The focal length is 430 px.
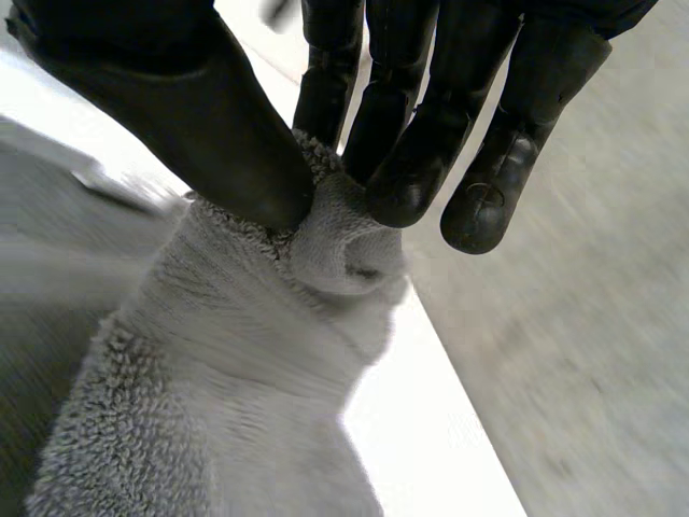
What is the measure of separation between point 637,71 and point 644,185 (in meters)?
0.165

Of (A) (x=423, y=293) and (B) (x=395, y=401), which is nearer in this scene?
(B) (x=395, y=401)

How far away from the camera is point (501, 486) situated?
0.567 metres

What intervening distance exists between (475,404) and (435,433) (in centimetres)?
17.2

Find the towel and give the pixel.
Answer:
[259,367]

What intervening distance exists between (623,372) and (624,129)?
1.087 ft

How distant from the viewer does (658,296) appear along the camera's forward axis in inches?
21.32

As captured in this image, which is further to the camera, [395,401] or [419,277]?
[419,277]

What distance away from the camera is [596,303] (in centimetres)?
57.8

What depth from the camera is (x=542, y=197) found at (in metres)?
0.634

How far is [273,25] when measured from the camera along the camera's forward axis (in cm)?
71.0

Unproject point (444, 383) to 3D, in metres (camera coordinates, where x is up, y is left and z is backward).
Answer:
(-0.181, -0.145, -0.595)

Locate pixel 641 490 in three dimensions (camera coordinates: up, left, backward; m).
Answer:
(-0.293, -0.374, -0.523)

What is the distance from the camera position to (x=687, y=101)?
55.2 cm

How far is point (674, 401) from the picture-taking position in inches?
20.40

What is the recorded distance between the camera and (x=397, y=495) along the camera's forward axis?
14.88 inches

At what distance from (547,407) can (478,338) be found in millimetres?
131
